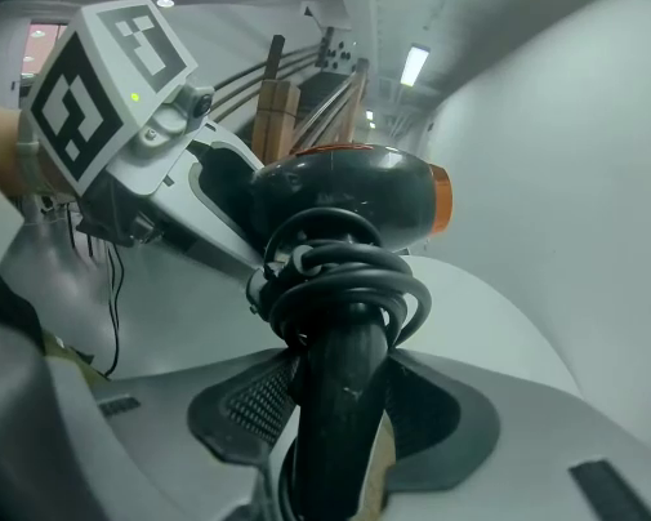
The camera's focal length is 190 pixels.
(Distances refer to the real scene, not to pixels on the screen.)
the point at column 440, row 245 → the point at column 172, row 209 length:
162.9 cm
less depth (the point at column 250, row 254 vs the point at column 458, row 178):
the point at column 250, row 254
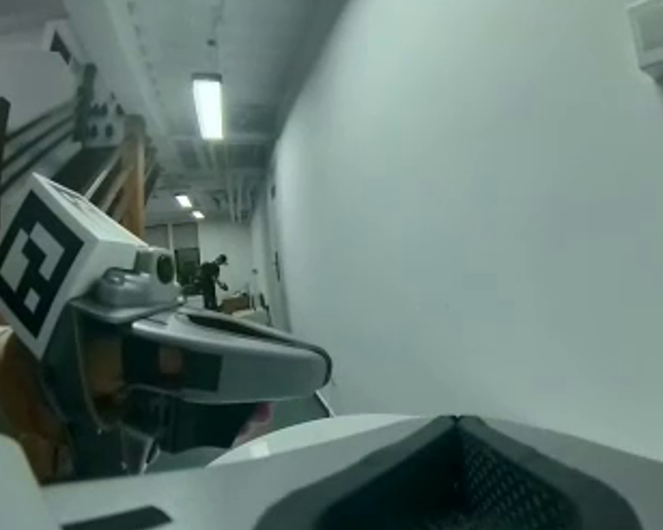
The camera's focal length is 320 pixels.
the point at column 610, row 113 → the point at column 354, row 177 length:
90.6 cm
less depth (the point at column 420, row 319 vs the point at column 618, row 93):
the point at column 618, row 93
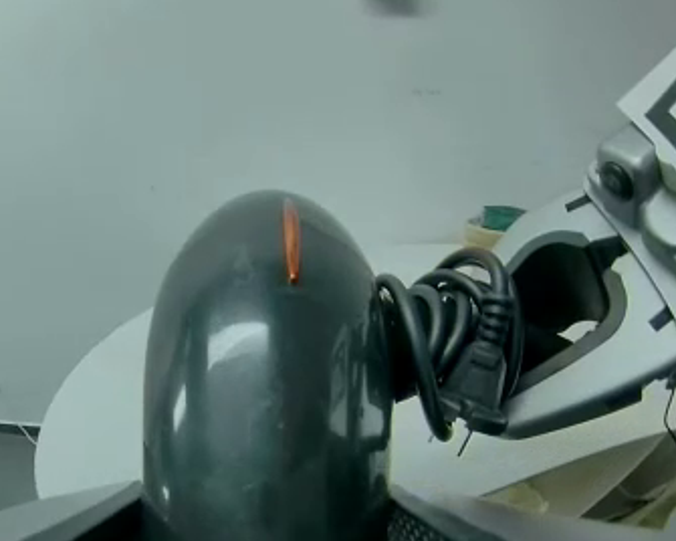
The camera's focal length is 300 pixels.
the point at column 309, row 289 → the point at column 95, row 225 length:
72.9 cm
less depth (the point at column 309, row 289 vs the point at column 144, row 275):
the point at column 309, row 289
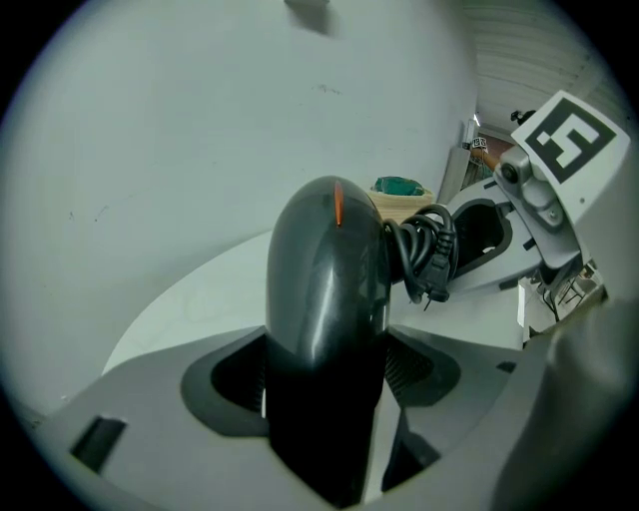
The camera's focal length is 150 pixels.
the point at column 298, row 146 → the point at column 230, row 131 length:
14.1 cm
less depth (the point at column 237, row 247 vs the point at column 218, row 182):
the point at column 218, row 182
